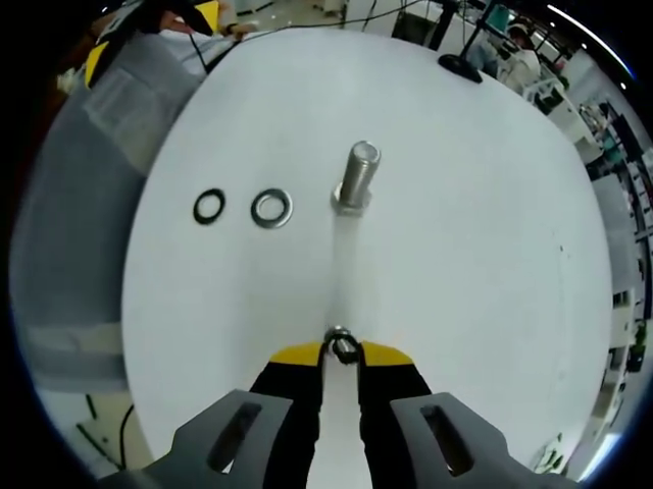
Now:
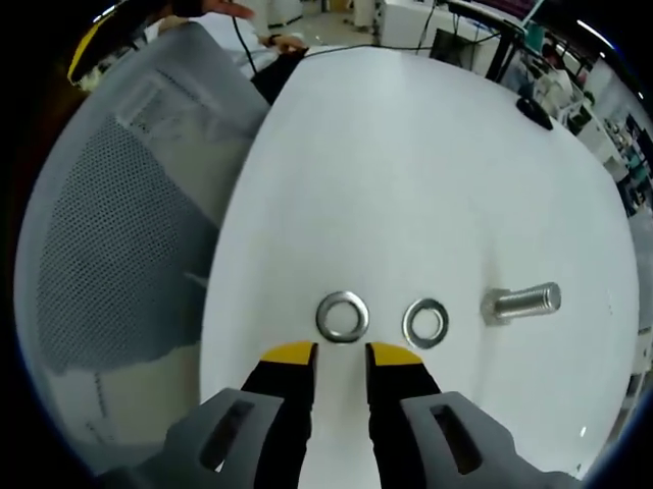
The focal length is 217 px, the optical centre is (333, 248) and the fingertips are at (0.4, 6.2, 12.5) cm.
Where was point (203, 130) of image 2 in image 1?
[165, 117]
